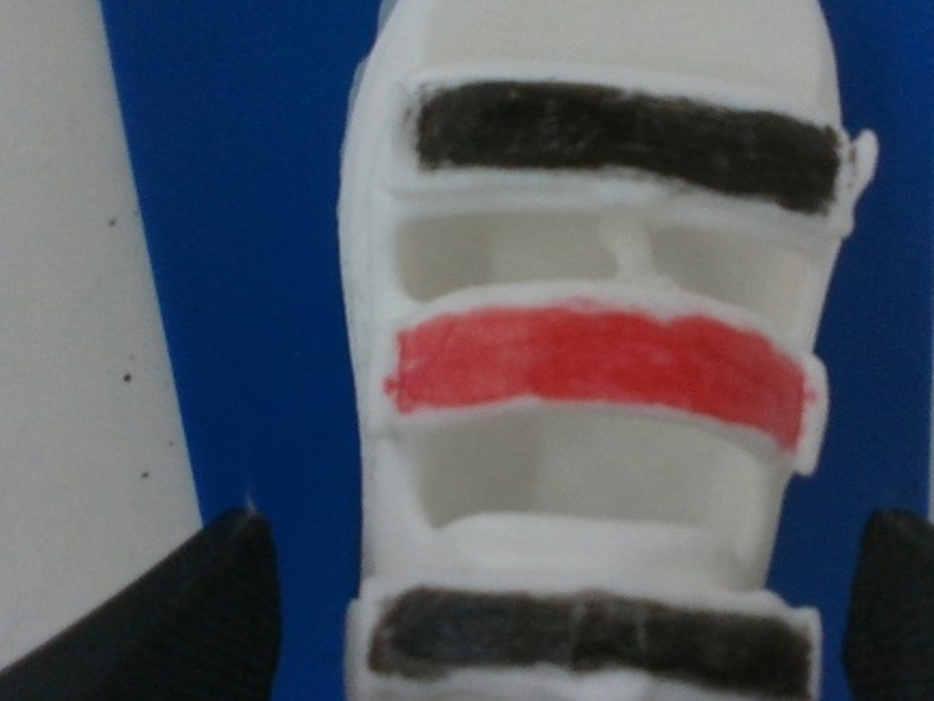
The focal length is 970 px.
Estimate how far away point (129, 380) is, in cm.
12.6
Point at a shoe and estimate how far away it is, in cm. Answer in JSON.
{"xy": [603, 365], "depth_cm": 8.7}
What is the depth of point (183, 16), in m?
0.12
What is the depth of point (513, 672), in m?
0.08
